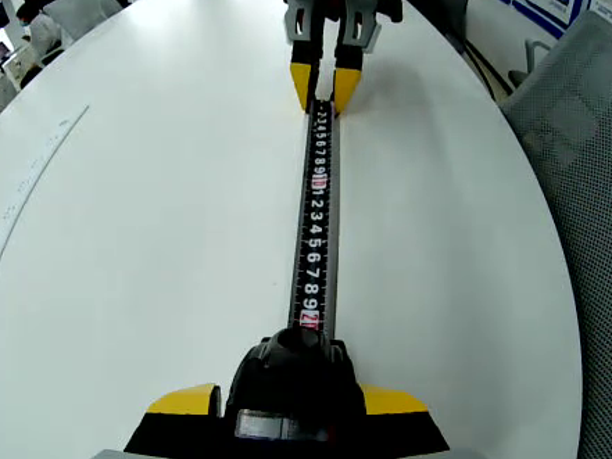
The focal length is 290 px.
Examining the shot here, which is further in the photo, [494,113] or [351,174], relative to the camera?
[494,113]

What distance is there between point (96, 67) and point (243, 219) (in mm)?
642

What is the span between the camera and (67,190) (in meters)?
0.25

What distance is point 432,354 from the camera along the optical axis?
0.494ft

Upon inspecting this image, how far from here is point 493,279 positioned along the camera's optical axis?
171mm

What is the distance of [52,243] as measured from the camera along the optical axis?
0.709ft

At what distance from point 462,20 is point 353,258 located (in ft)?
8.96

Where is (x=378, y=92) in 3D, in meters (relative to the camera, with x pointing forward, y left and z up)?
(0.284, -0.077, 0.148)

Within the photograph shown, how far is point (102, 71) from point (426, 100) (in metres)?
0.62

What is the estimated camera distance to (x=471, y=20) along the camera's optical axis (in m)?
1.67

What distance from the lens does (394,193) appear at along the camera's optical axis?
0.697ft

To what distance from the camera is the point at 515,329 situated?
0.15m

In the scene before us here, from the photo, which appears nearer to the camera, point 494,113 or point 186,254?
point 186,254

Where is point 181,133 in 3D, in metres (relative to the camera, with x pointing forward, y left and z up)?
(0.272, 0.127, 0.100)

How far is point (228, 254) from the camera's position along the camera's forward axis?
195 millimetres

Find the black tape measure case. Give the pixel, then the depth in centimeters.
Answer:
(292, 426), 7.1 centimeters

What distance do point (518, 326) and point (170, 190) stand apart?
0.29 meters

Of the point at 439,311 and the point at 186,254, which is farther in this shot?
the point at 186,254
